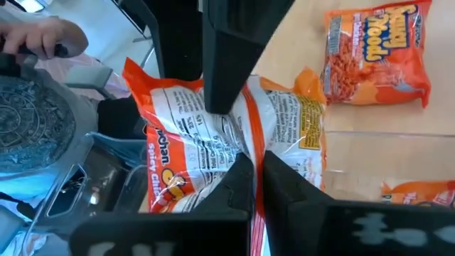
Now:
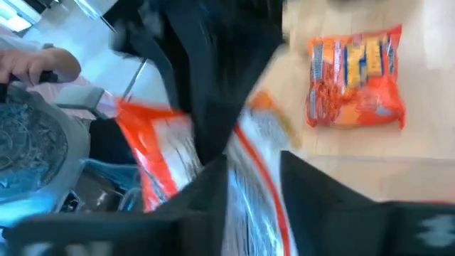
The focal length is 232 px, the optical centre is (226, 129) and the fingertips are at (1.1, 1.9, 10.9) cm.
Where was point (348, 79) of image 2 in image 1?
[368, 52]
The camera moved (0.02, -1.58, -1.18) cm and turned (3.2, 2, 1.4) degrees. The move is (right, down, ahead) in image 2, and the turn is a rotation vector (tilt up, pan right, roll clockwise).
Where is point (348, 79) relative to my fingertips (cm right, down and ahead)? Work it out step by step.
Match in image 1: (368, 52)
Lens distortion: small
With the camera's turn undone = (368, 52) rotated by (-3.2, -2, -1.4) degrees = (353, 64)
Shift in y = 64 - 79 = -15 px
Pixels from centre = 64 - 129 = -65 px
Depth = (focal length * move down - pixels from centre * move ahead) / shift = (232 * (-1.58) - (-65) * (-1.18)) / (-15) = (-366.56 - 76.7) / (-15) = -443.26 / (-15) = 29.6 cm
Right of the camera = (x - centre x) * depth / focal length = (348 - 226) * 29.6 / 232 = 15.6 cm
Down from the camera = (y - centre y) * depth / focal length = (79 - 129) * 29.6 / 232 = -6.4 cm
Offset = (right, down, depth) - fingertips = (15.6, -6.4, 29.6) - (1.1, 1.9, 10.9) = (14.5, -8.3, 18.7) cm
Would closing now pinch that exact spot? no
